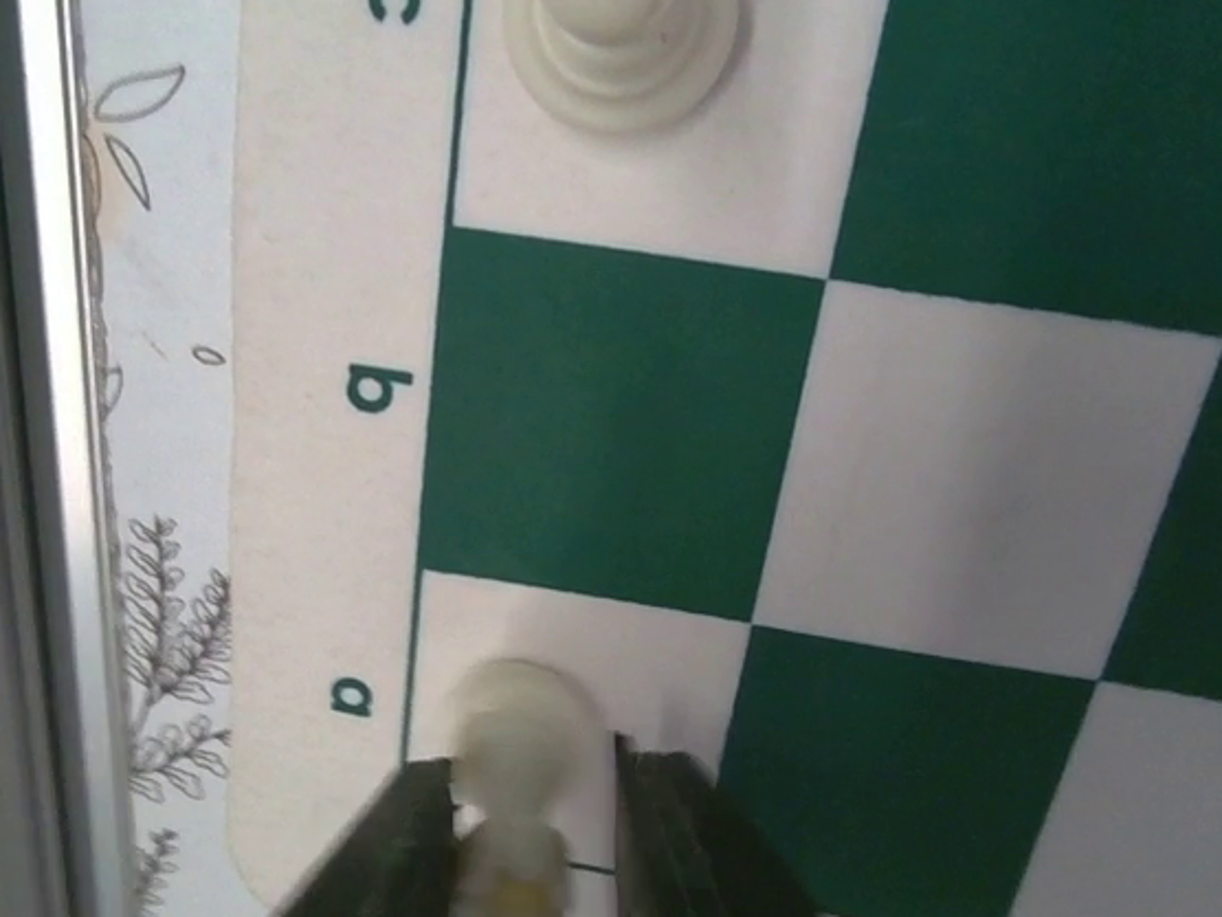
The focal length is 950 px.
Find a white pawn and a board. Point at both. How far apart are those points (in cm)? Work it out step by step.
White pawn: at (618, 3), depth ≈ 8.2 cm
Board: at (878, 410), depth ≈ 9.3 cm
Gap across the image ≈ 4.4 cm
Depth gap = 9.3 - 8.2 = 1.1 cm
Total distance = sqrt(gap across the image^2 + depth gap^2) = sqrt(4.4^2 + 1.1^2) = 4.5 cm
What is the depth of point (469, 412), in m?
0.10
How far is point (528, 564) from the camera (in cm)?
10.3
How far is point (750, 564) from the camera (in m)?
0.10
